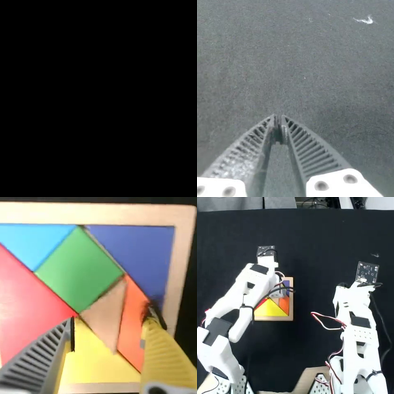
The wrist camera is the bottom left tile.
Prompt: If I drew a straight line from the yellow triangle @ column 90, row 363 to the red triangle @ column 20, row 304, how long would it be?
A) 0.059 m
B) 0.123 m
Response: A

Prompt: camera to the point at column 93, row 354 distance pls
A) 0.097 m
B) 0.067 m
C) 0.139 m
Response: C

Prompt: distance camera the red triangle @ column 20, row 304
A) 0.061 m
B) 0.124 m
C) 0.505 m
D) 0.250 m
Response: B

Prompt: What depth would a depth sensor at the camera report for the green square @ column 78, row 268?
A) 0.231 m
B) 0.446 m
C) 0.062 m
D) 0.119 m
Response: D

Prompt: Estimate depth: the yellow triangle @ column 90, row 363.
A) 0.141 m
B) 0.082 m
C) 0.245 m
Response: A

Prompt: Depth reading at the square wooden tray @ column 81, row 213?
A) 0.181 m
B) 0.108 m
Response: B

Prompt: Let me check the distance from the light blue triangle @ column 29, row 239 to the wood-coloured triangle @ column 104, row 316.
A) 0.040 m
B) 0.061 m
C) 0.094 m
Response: B

